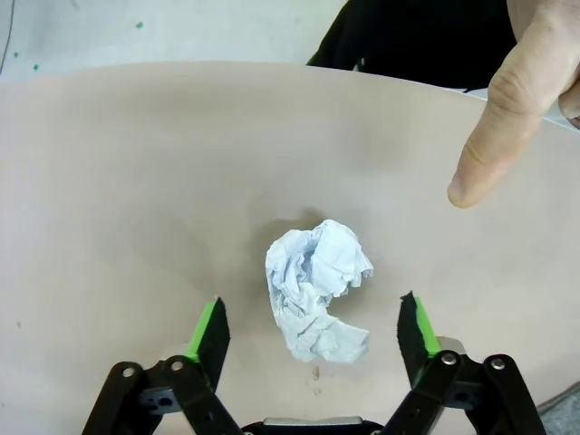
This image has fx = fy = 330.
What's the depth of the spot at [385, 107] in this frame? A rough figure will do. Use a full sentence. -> From the viewpoint of this photo, the spot at [385, 107] is 16 cm away.
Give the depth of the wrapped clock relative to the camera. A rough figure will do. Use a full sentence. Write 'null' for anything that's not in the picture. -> null
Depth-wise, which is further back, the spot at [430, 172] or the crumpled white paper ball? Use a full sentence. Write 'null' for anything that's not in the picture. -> For the spot at [430, 172] versus the crumpled white paper ball, the deeper object is the spot at [430, 172].
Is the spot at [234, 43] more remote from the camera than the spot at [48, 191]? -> yes
